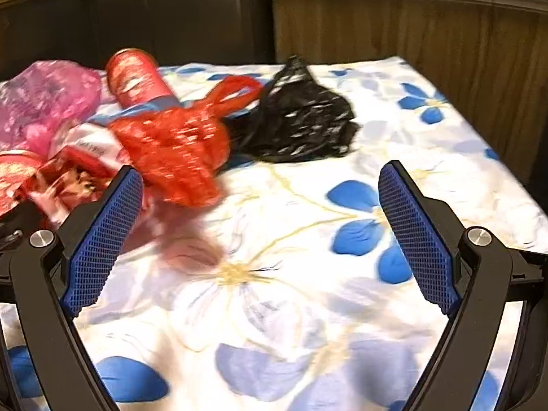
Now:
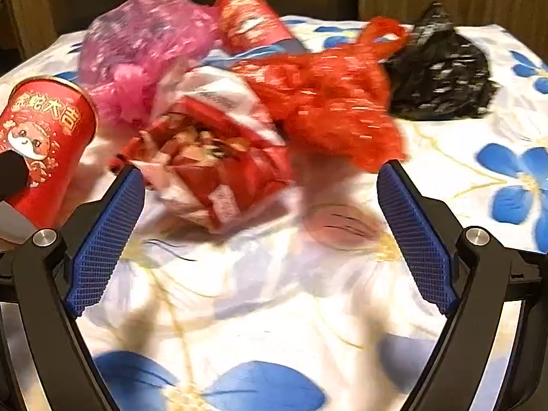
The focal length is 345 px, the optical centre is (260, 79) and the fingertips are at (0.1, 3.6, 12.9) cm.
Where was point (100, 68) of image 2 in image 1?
[13, 128]
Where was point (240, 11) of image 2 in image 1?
[126, 71]
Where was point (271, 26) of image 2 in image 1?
[149, 85]
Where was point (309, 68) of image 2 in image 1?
[153, 127]
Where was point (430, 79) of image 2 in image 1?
[287, 125]
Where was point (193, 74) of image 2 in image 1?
[75, 129]
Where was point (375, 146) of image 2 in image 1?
[195, 192]
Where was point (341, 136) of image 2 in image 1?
[173, 182]
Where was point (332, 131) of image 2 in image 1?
[168, 178]
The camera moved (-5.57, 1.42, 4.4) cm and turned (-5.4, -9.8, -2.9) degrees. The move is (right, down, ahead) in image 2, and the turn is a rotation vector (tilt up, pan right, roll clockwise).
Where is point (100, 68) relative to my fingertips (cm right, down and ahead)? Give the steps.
Same point in image 1: (13, 128)
Lens distortion: too large to triangulate
Estimated depth ≈ 22.7 cm
Right of the camera ≈ -11.5 cm
Down from the camera ≈ -0.8 cm
Offset = (right, down, depth) − fingertips = (-11.5, -0.8, 22.7) − (0.1, 3.6, 12.9) = (-11.6, -4.4, 9.8) cm
Between the fingers? no
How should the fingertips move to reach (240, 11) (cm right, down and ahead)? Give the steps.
Same point in image 1: (126, 71)
Lens distortion: too large to triangulate
Estimated depth ≈ 28.9 cm
Right of the camera = (x − centre x) × depth / focal length = (240 − 260) × 28.9 / 345 = -1.7 cm
Down from the camera = (y − centre y) × depth / focal length = (11 − 79) × 28.9 / 345 = -5.7 cm
Offset = (right, down, depth) − fingertips = (-1.7, -5.7, 28.9) − (0.1, 3.6, 12.9) = (-1.8, -9.3, 16.0) cm
Between the fingers? no
